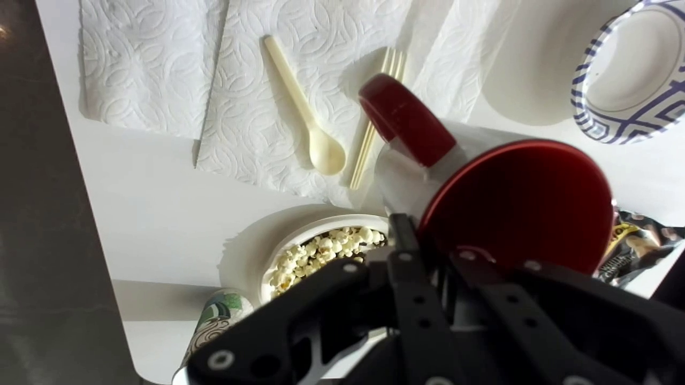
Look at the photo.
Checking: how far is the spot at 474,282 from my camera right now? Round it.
Somewhere near 11 centimeters.

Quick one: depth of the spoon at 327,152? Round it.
Somewhere near 40 centimeters.

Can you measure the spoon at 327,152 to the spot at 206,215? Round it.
Close to 15 centimeters.

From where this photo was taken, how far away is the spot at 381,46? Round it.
I'd say 36 centimeters.

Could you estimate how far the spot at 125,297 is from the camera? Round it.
48 centimeters or so.

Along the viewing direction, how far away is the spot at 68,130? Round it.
109 centimeters from the camera.

